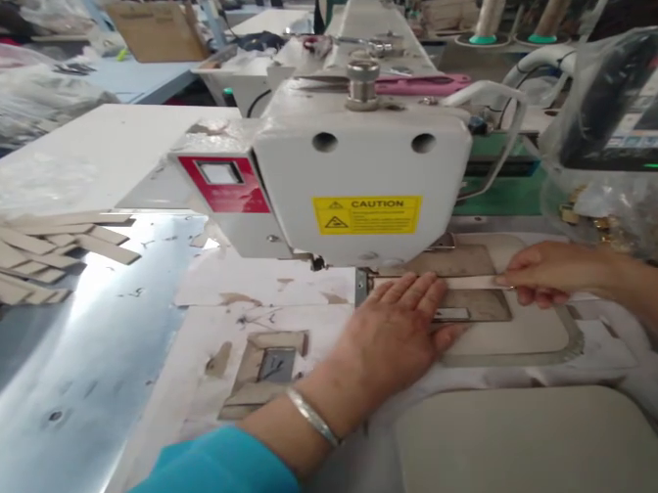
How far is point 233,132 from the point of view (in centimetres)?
17.9

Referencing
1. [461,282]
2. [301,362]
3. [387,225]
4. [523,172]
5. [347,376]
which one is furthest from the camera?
[523,172]

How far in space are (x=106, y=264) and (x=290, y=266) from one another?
231mm

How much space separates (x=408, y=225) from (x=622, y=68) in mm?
223

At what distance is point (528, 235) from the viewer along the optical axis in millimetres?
400

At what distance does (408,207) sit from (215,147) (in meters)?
0.112

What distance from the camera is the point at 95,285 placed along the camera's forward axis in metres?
0.405

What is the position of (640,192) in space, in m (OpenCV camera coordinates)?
(0.385, -0.087, 0.337)

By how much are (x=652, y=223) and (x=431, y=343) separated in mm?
346

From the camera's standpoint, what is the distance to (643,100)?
212mm

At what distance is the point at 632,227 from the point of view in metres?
0.321

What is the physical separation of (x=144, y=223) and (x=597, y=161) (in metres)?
0.560

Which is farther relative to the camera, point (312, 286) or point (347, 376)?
point (312, 286)

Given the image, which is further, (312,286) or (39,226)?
(39,226)

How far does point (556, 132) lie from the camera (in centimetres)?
26.1

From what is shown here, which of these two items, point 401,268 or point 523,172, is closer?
point 401,268

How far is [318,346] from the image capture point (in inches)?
12.37

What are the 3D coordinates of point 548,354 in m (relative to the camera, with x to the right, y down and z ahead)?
(0.210, 0.137, 0.282)

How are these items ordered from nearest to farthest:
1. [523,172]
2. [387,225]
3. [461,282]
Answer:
[387,225], [461,282], [523,172]

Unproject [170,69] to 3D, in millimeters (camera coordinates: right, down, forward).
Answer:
(-681, -1034, 1400)

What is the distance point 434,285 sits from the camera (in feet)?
1.092

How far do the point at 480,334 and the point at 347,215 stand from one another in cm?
22.9

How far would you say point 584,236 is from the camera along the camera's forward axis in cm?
38.5
